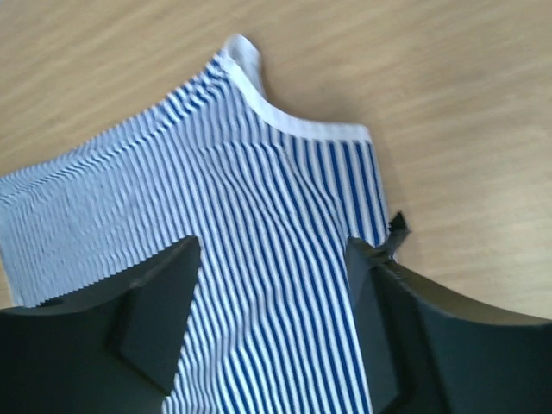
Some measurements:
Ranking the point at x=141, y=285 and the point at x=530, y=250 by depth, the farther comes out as the point at x=530, y=250.
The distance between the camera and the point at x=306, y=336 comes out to 11.5 in.
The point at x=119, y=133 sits 13.6 in from the camera.
